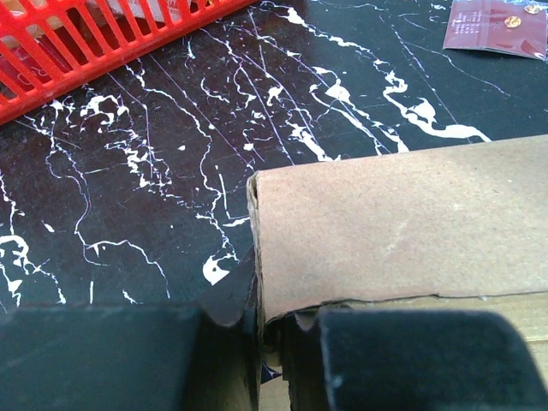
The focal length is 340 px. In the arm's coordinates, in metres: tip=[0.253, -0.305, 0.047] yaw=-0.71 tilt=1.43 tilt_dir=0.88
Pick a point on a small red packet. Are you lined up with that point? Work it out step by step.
Small red packet: at (510, 27)
Going straight down, the gripper lands at: (270, 251)
Error right in the picture ≈ 0.178 m
Error up in the picture ≈ 0.191 m
Picture right, in the arm's axes = (cos(yaw), sin(yaw)) = (cos(-0.71), sin(-0.71)) = (0.758, -0.652)
Picture up, in the arm's axes = (-sin(yaw), cos(yaw)) = (0.652, 0.758)
Move = error right * picture right + error up * picture up = 0.178 * (0.758, -0.652) + 0.191 * (0.652, 0.758) = (0.259, 0.029) m
Goal = tip + move = (0.253, -0.305) + (0.259, 0.029) = (0.512, -0.276) m
Distance to move = sqrt(0.259^2 + 0.029^2) = 0.261 m
Lined up (within 0.02 m)? 0.261 >= 0.02, so no
